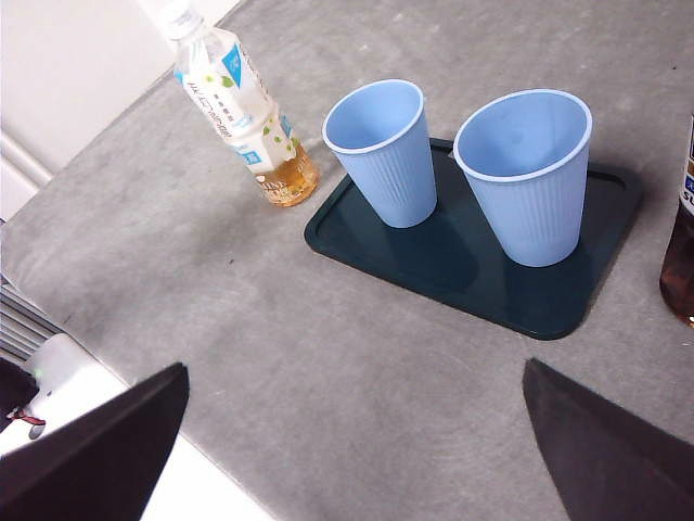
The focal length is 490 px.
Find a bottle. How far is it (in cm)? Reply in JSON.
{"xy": [215, 71], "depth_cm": 40.2}
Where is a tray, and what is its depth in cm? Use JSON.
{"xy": [449, 259], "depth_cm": 40.7}
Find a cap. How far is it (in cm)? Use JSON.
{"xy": [179, 18], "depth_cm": 38.1}
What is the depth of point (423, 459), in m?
0.32
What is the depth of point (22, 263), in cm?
67.5
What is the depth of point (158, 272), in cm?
54.8
